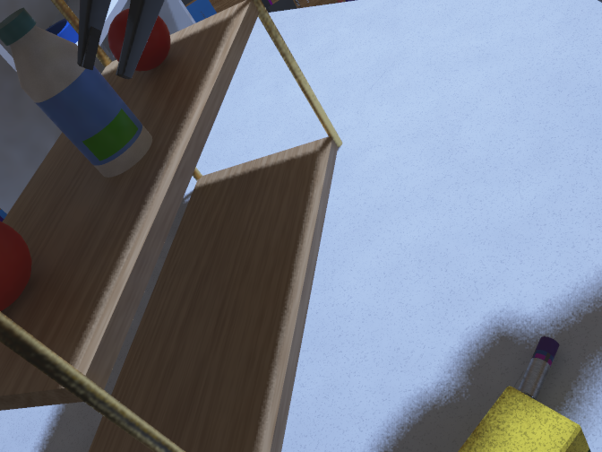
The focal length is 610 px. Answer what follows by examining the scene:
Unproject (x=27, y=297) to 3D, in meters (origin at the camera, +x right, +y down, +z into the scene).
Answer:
(-0.211, 0.055, 0.462)

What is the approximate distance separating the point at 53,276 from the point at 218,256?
0.965 feet

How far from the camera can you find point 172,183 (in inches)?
18.79

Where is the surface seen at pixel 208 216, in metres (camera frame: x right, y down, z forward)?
(-0.125, -0.013, 0.816)

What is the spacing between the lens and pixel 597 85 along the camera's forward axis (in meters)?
0.66

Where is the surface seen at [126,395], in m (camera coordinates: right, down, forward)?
(-0.189, 0.183, 0.653)

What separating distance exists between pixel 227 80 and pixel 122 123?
0.12m

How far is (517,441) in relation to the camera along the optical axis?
0.41 meters

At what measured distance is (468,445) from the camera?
0.42 metres

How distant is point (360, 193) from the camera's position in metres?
0.72

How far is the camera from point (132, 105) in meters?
0.63

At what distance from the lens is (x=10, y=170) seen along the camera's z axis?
79.8cm

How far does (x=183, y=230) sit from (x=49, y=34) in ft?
1.25

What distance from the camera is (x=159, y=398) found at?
626 millimetres

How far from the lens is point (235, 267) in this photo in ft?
2.34

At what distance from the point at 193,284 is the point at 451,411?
0.36m

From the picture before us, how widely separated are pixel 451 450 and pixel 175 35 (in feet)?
1.77
